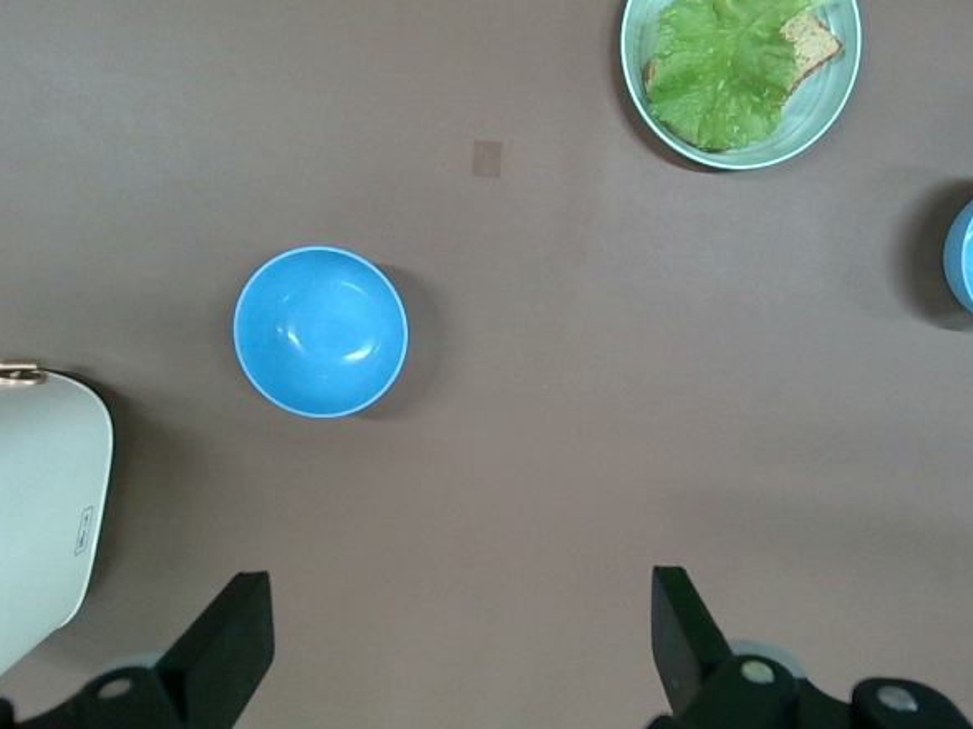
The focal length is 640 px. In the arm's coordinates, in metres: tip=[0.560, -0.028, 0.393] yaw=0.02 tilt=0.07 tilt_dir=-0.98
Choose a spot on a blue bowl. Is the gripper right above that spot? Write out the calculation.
Blue bowl: at (322, 323)
Spot straight below the gripper: (478, 344)
Gap right in the image ≈ -0.133 m
Gap up in the image ≈ 0.022 m
Image right, in the arm's axes = (cos(yaw), sin(yaw)) = (cos(0.02), sin(0.02)) = (1.000, 0.020)
Image up, in the arm's axes = (-sin(yaw), cos(yaw)) = (-0.020, 1.000)
Move = gap right × image right + gap up × image up = -0.133 × (1.000, 0.020) + 0.022 × (-0.020, 1.000) = (-0.133, 0.019) m
Goal = tip + move = (0.560, -0.028) + (-0.133, 0.019) = (0.427, -0.009) m
Distance to move = √((-0.133)² + 0.019²) = 0.134 m
Lined up (within 0.02 m)? 0.134 ≥ 0.02, so no
